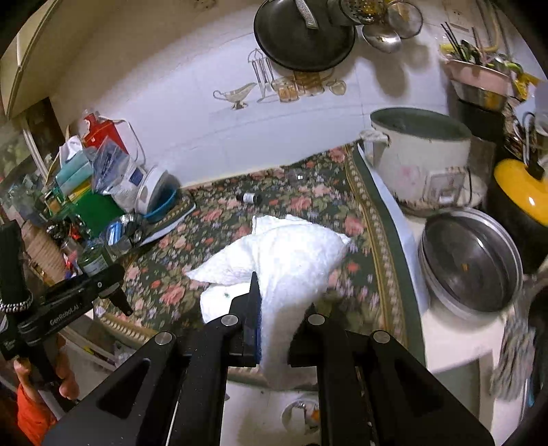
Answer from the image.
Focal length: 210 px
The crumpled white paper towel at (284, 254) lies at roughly 10 cm from the camera.
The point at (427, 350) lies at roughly 19 cm from the camera.
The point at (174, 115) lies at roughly 54 cm from the camera.
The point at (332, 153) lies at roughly 54 cm from the camera.
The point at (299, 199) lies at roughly 52 cm from the camera.
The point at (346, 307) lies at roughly 29 cm from the camera.
